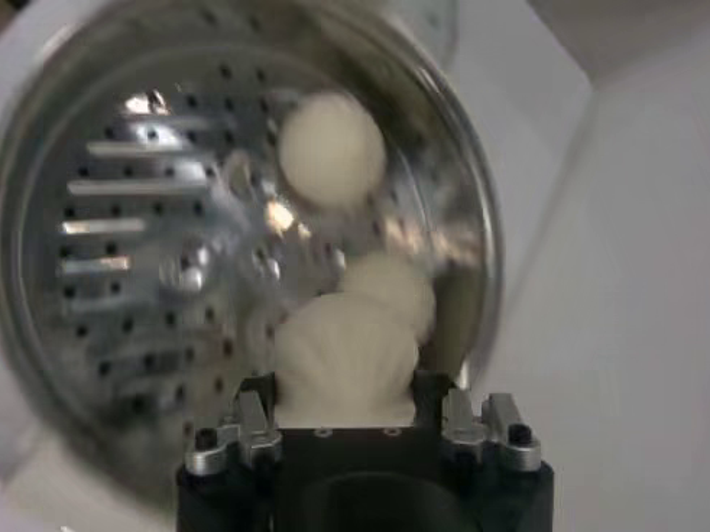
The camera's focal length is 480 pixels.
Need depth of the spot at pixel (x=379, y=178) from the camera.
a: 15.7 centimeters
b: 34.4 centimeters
b: 34.4 centimeters
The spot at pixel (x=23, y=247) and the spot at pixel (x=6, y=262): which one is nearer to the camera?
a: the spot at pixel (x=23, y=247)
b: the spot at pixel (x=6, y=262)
b: the spot at pixel (x=6, y=262)
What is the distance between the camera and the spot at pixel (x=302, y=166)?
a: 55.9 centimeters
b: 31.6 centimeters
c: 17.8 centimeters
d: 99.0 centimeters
b: 31.6 centimeters
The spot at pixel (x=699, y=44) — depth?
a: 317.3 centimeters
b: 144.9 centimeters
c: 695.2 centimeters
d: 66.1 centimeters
d: 66.1 centimeters
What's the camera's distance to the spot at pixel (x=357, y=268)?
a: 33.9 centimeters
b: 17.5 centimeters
a: 33.9 centimeters
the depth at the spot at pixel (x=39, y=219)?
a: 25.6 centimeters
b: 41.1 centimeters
a: 25.6 centimeters
